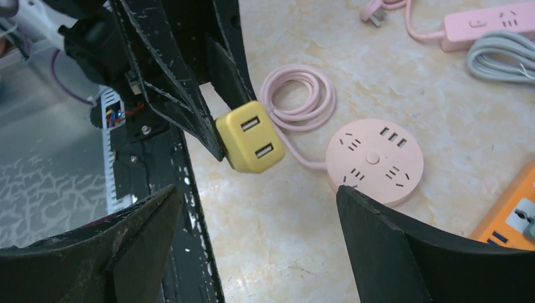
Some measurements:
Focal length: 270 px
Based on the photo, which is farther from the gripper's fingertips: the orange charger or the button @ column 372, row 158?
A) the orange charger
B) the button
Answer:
A) the orange charger
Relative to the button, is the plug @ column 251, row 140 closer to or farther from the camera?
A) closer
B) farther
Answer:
A) closer
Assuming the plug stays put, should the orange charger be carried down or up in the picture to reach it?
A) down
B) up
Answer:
B) up
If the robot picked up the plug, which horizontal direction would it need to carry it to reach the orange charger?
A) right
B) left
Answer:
A) right
